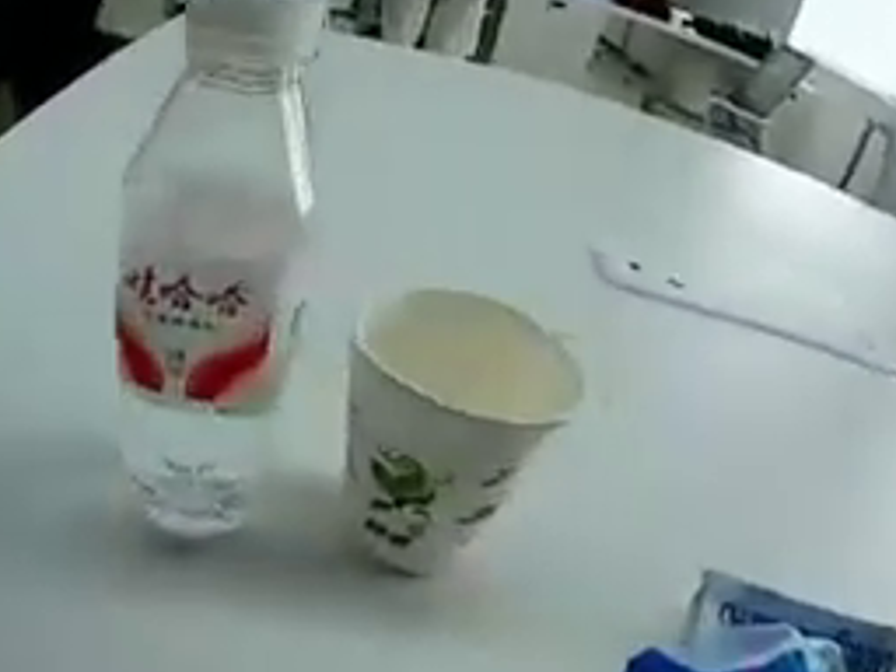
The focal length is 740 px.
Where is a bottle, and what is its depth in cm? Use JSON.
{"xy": [215, 222], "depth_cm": 17.0}
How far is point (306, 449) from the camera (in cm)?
29.1
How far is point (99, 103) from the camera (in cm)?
52.6
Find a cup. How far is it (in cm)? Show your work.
Location: (407, 495)
Edges: (350, 520), (510, 308)
Apparent span = sqrt((510 - 350)^2 + (520 - 308)^2) = 266 px
Physical span: about 8.9 cm
Depth = focal length * physical span / apparent span = 740 * 8.9 / 266 = 24.8 cm
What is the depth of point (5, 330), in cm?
30.0
